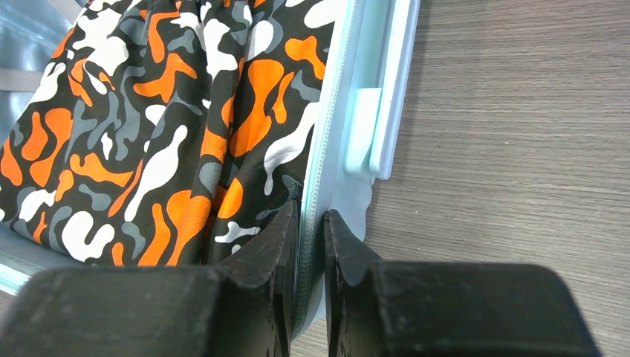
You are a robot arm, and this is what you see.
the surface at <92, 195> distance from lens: 226mm
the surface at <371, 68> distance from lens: 158mm
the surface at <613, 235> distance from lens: 189mm
